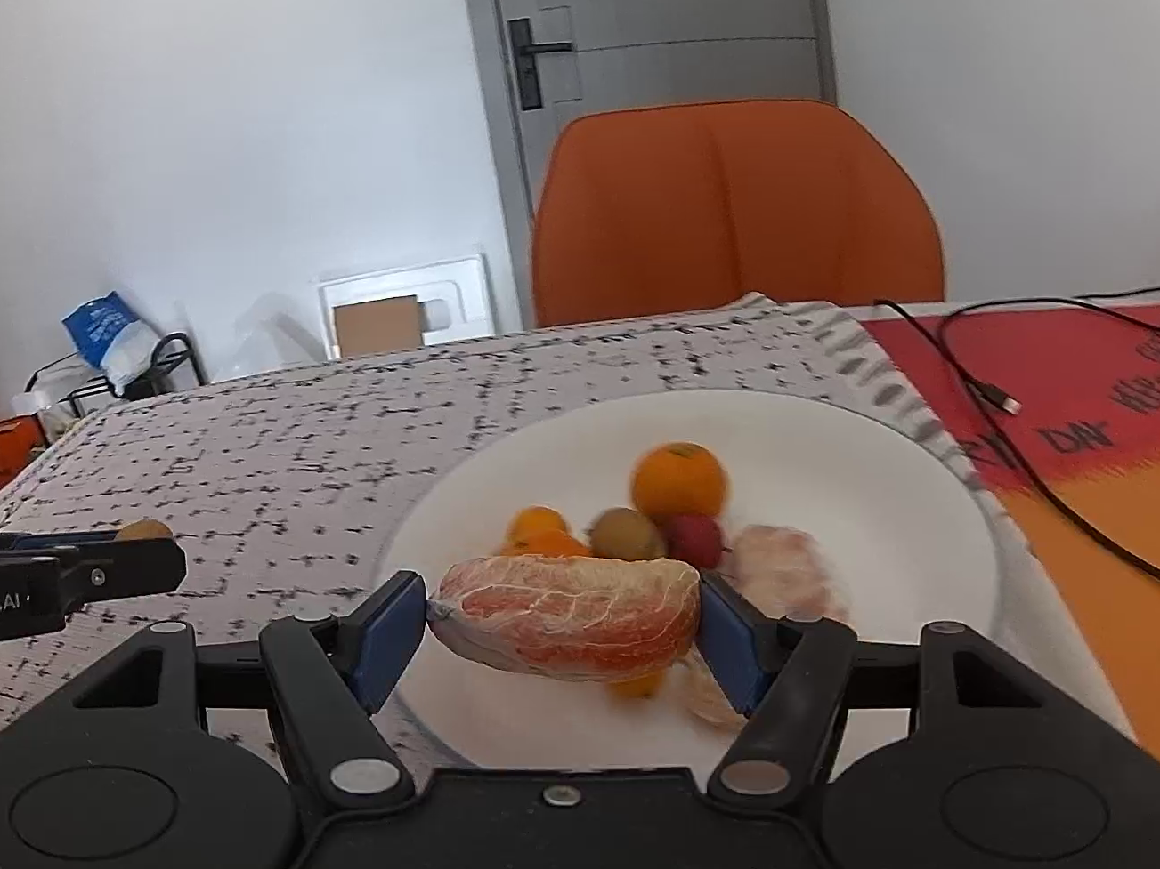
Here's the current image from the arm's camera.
The estimated distance from the white plate at column 906, row 539 to the peeled pomelo segment at column 575, row 619 is fourteen centimetres.
The distance between the lens and the peeled pomelo segment at column 575, row 619 is twelve centimetres.
Along the camera's viewing axis, the white plate is twenty-one centimetres out.
